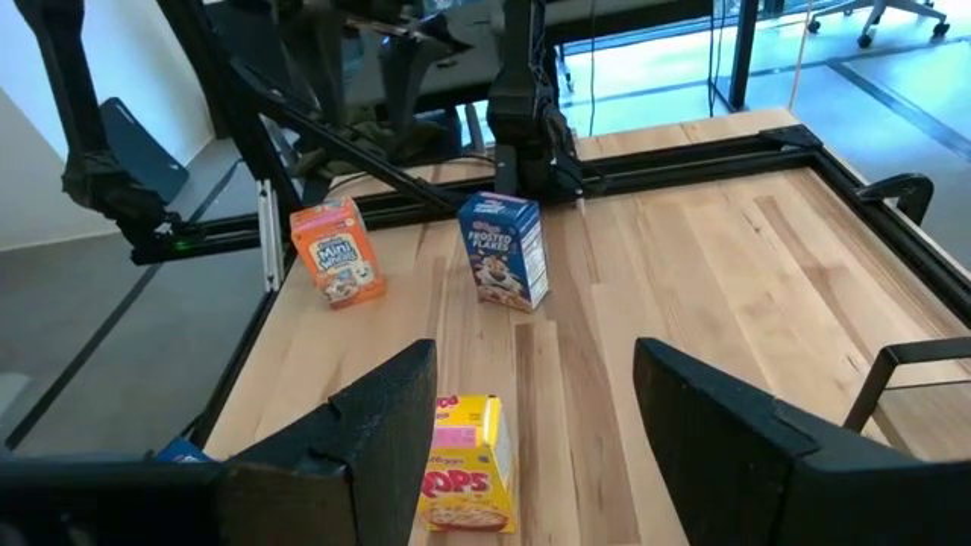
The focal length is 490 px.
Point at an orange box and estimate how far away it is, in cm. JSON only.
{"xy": [328, 234], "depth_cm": 54.7}
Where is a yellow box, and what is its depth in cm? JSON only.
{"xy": [466, 498], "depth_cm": 34.5}
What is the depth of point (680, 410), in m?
0.08
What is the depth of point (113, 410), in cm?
179.7
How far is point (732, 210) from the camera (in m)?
0.62
